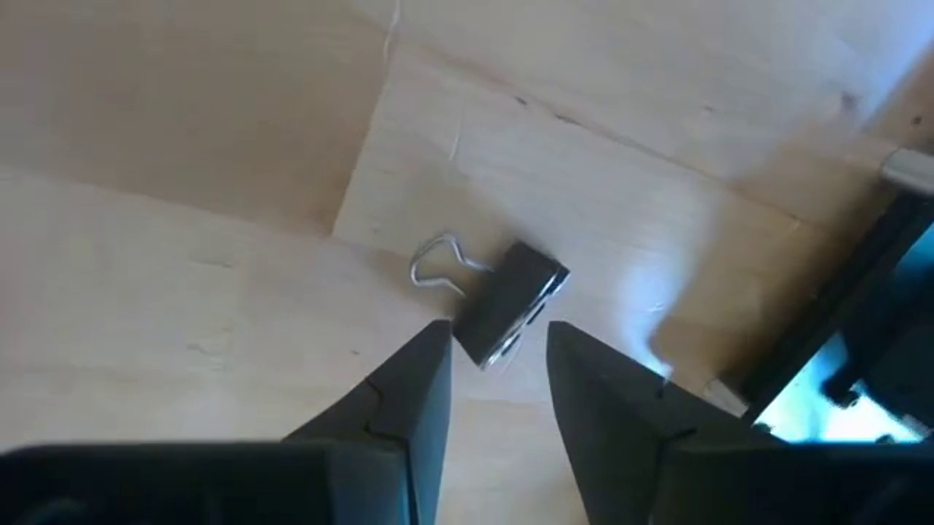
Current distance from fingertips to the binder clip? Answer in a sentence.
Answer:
The distance from the fingertips to the binder clip is 0.025 m.
